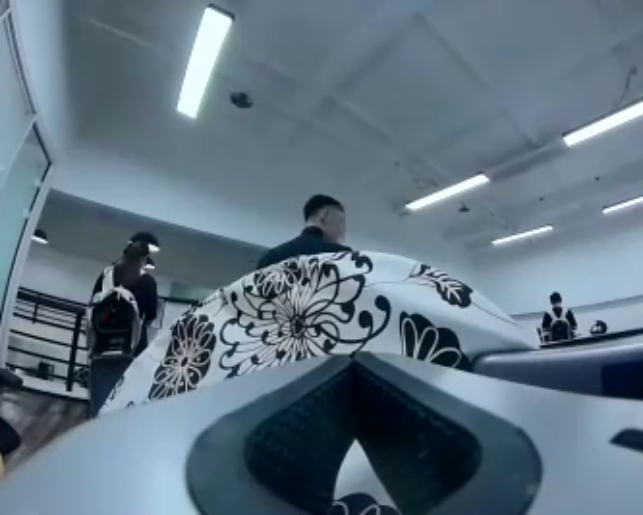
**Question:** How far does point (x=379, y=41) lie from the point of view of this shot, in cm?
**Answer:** 226.8

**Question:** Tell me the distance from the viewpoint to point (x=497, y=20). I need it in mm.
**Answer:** 1809

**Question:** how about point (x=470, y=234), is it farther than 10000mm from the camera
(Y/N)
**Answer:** N

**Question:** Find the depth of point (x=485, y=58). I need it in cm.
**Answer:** 221.9

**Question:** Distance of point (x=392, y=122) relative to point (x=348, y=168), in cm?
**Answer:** 118.4

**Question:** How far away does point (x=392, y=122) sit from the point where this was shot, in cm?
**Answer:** 329.0

